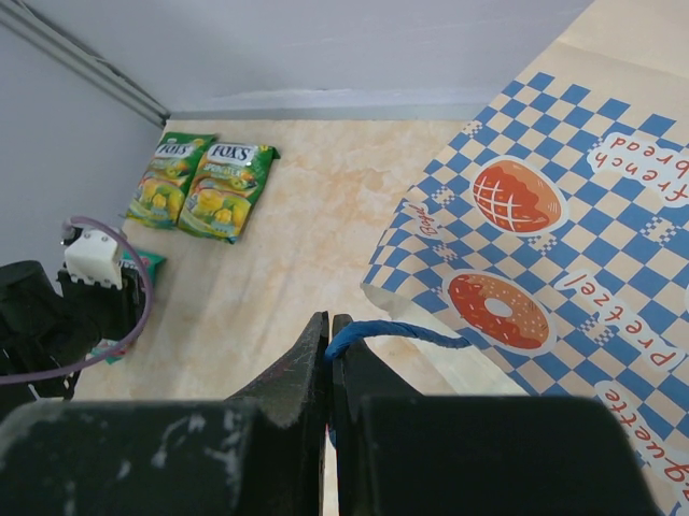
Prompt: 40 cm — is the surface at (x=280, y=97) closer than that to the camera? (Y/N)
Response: N

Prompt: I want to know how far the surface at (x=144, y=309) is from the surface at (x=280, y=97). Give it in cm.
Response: 35.4

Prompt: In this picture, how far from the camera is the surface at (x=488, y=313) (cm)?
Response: 19.2

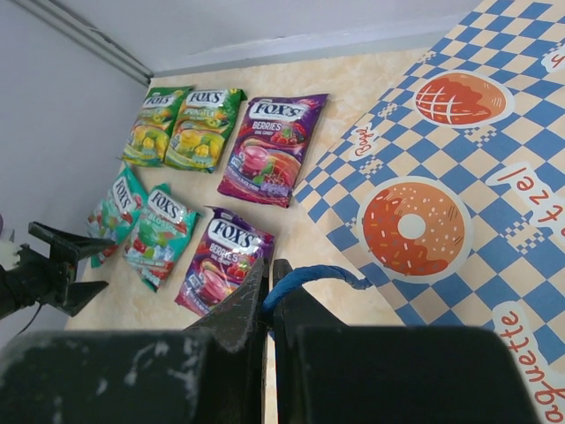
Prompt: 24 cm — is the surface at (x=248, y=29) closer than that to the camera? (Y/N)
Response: N

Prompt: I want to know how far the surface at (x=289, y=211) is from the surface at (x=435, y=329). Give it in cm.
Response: 42.8

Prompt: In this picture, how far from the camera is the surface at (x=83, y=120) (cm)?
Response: 70.7

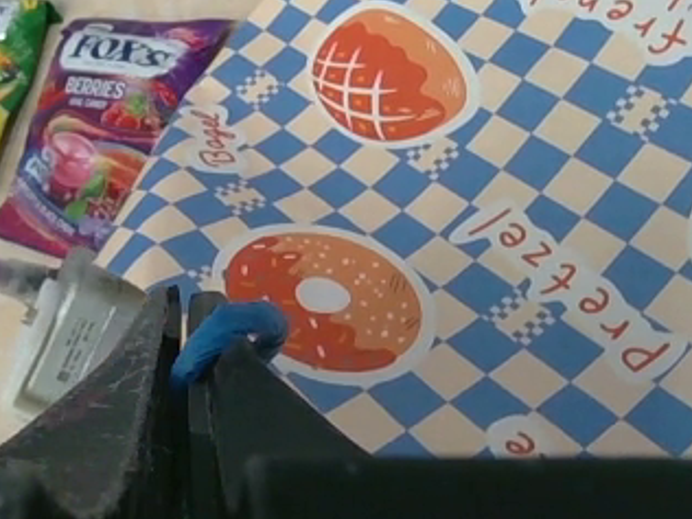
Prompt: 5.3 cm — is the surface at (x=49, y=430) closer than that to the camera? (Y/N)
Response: N

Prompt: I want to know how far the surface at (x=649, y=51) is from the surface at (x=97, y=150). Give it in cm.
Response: 34.5

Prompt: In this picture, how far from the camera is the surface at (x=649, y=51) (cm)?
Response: 21.8

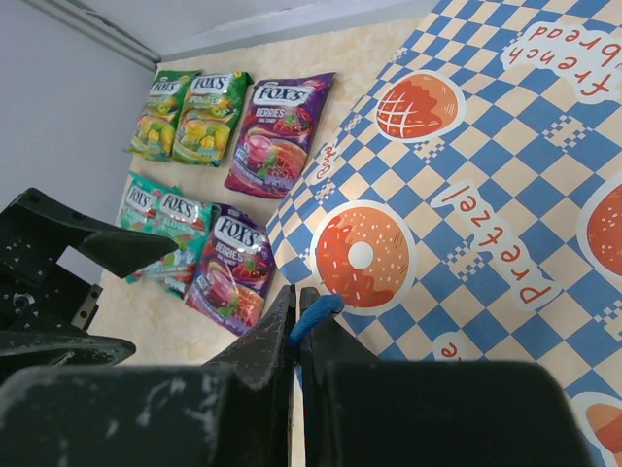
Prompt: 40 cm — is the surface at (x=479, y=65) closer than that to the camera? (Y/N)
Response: Y

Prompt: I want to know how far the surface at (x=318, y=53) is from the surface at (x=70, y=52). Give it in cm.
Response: 49.8

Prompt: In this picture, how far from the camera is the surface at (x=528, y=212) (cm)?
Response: 13.9

